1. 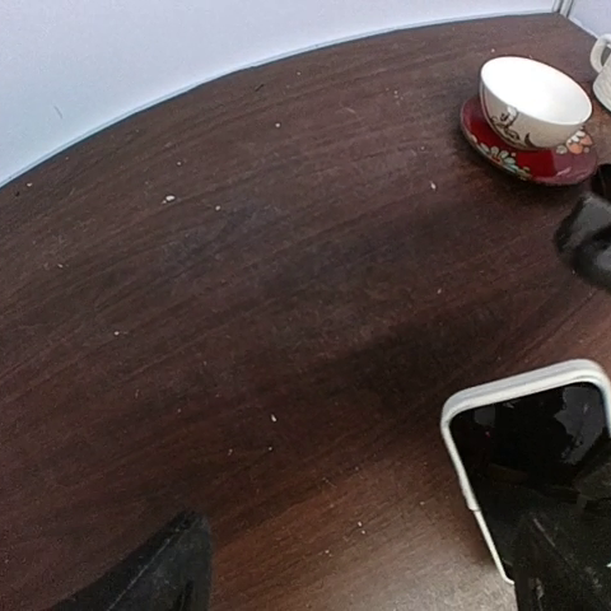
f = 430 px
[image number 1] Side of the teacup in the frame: right.
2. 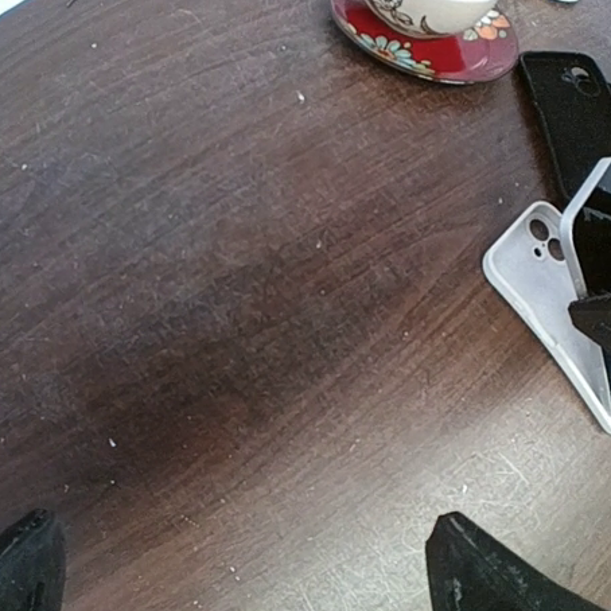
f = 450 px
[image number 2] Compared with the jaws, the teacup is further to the right in the image.
